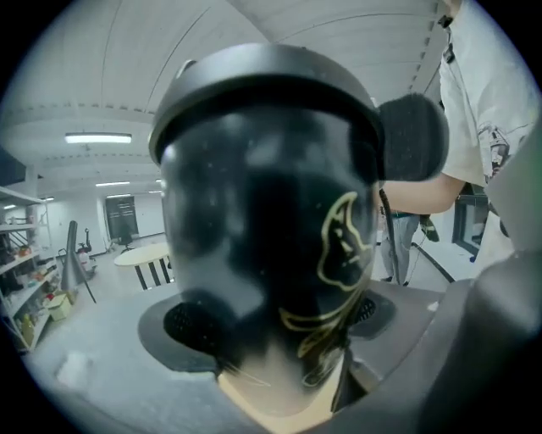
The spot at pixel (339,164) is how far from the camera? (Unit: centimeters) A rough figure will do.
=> Maybe 10 centimeters.
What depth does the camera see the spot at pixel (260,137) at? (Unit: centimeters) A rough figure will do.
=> The spot at pixel (260,137) sits about 9 centimeters away.
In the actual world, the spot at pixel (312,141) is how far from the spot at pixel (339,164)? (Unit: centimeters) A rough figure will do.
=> Approximately 3 centimeters.
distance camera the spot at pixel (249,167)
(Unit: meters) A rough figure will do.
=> 0.10 meters or so.
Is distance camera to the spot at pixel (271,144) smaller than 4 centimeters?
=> No.
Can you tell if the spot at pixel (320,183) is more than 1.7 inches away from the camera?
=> Yes.
